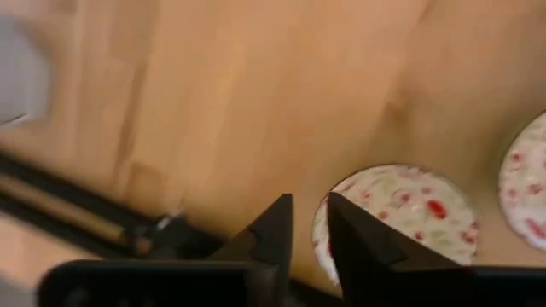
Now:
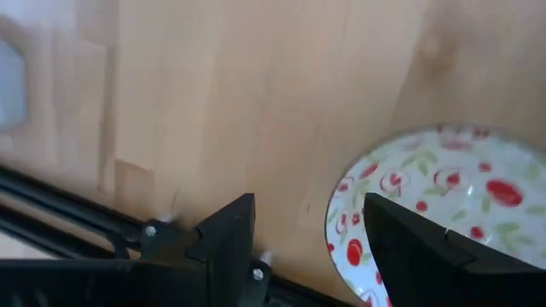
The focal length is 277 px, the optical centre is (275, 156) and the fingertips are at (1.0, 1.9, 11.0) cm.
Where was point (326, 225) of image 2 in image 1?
[314, 226]
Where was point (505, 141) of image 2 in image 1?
[437, 176]
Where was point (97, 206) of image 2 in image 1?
[108, 201]
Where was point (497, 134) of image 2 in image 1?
[433, 172]
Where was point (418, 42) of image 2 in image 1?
[388, 97]
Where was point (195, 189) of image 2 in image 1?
[203, 191]
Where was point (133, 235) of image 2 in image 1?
[142, 229]
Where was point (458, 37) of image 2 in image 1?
[416, 98]
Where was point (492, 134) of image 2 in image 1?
[430, 172]
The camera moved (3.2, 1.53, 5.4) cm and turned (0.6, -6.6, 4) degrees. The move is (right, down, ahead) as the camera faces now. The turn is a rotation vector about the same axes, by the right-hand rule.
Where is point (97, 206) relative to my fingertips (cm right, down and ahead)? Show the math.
Match in image 1: (108, 201)
Lens distortion: small
With the camera's turn undone = (108, 201) rotated by (-0.6, 6.6, -4) degrees = (152, 211)
Parallax in x = 152 - 97 = 55 px
Pixels from centre = 152 - 275 = -123 px
Depth = (focal length × move right - pixels from centre × move ahead) / parallax = (277 × 3.2 - (-123) × 5.4) / 55 = (886.4 - (-664.2)) / 55 = 1550.6 / 55 = 28.2 cm
Right of the camera ≈ -18.4 cm
Down from the camera ≈ 5.2 cm
Offset = (right, down, depth) - fingertips = (-18.4, 5.2, 28.2) - (1.0, 1.9, 11.0) = (-19.4, 3.3, 17.2) cm
If I closed now, would that point be between the fingertips? no
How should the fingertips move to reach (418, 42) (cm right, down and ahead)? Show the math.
Match in image 1: (388, 97)
Lens distortion: small
With the camera's turn undone = (388, 97) rotated by (-0.6, 6.6, -4) degrees = (422, 88)
Parallax in y = 88 - 42 = 46 px
Pixels from centre = 88 - 156 = -68 px
Depth = (focal length × move down - pixels from centre × move ahead) / parallax = (277 × 1.53 - (-68) × 5.4) / 46 = (423.81 - (-367.2)) / 46 = 791.01 / 46 = 17.2 cm
Right of the camera ≈ 9.0 cm
Down from the camera ≈ -7.2 cm
Offset = (right, down, depth) - fingertips = (9.0, -7.2, 17.2) - (1.0, 1.9, 11.0) = (8.0, -9.1, 6.2) cm
If I closed now, would that point be between the fingertips? no
